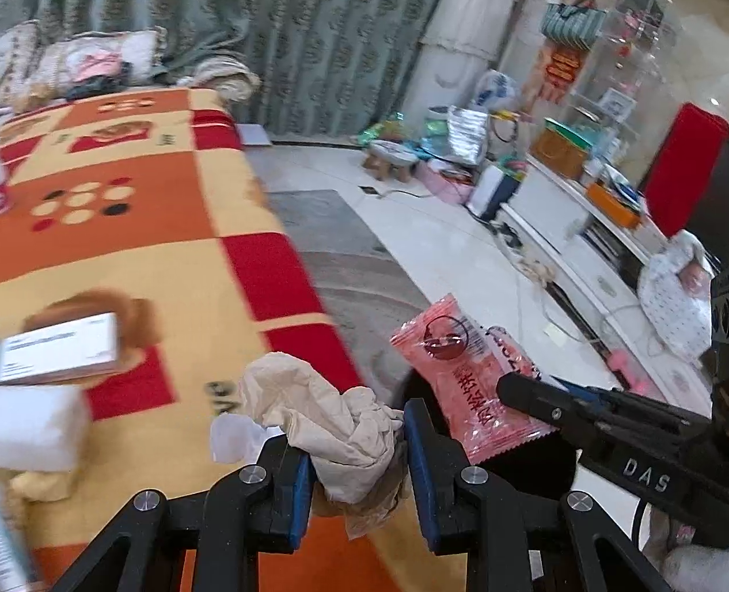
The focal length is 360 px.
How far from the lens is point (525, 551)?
4.8 centimetres

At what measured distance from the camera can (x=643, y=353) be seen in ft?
3.669

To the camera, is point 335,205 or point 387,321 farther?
point 335,205

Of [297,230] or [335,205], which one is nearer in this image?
[297,230]

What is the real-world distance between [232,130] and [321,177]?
1.085m

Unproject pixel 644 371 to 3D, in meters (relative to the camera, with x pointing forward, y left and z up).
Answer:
(1.102, -1.152, -0.280)

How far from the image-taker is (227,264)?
32.1cm

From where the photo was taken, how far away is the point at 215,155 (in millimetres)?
491

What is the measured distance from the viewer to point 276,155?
1.747 metres

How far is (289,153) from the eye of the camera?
5.919 ft

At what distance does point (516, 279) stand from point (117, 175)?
1.485m

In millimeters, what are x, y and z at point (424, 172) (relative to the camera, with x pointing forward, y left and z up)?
(1884, -333, 693)

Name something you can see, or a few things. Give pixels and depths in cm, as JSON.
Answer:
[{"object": "patterned blanket", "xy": [137, 225], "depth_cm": 32.6}, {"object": "white cabinet", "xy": [569, 225], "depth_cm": 140.2}, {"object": "crumpled beige tissue wad", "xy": [327, 415], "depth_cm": 10.7}]

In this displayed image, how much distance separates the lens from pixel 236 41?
133.2 cm

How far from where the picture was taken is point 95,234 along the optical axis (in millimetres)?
299

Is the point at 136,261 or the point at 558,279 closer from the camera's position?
the point at 136,261

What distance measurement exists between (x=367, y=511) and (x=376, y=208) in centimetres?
153.5

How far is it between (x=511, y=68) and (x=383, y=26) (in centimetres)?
85.9
